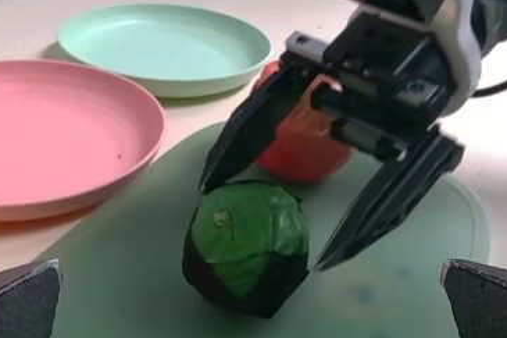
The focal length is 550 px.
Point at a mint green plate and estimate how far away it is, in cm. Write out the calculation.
Pixel: (182, 52)
Opposite edges: (65, 50), (270, 50)
Span in the image = 270 - 65 = 205 px
Real span ≈ 18.1 cm
Depth = focal length · real span / span in the image = 550 · 18.1 / 205 = 48.6 cm
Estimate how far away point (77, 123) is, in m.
0.392
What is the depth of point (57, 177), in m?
0.338
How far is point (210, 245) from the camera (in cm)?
23.5
